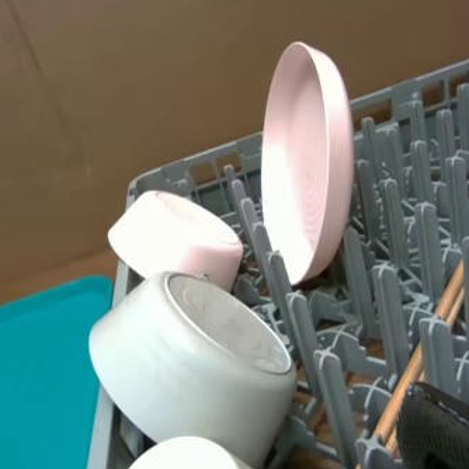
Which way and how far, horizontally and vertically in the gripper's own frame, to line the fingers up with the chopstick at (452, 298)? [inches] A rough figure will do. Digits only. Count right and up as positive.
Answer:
(7, -4)
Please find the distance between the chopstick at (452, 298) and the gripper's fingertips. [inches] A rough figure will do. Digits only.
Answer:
11
